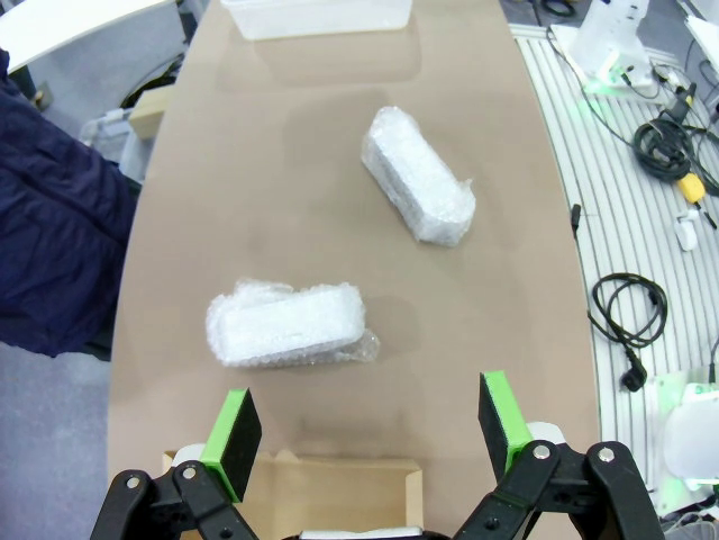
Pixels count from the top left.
Prompt: Pixel column 540, row 126 vs pixel column 136, row 345, which is nearer the lens?
Response: pixel column 136, row 345

Prompt: Say the depth of pixel column 271, row 308.
Response: 0.383 metres

Prompt: Is pixel column 249, row 240 nearer to the camera than pixel column 607, row 299, or the other way round?
Response: pixel column 249, row 240

Prompt: So how far away from us is pixel column 75, row 273 in this picture?
Response: 0.522 metres

Prompt: What is the Euclidean distance between pixel column 271, row 308 and pixel column 75, row 273?
Response: 0.383 metres

Prompt: Need depth of pixel column 682, row 462 from the camera.
Response: 0.446 metres

Prompt: Find the distance between pixel column 540, row 126 and pixel column 607, row 299.
Response: 0.295 metres

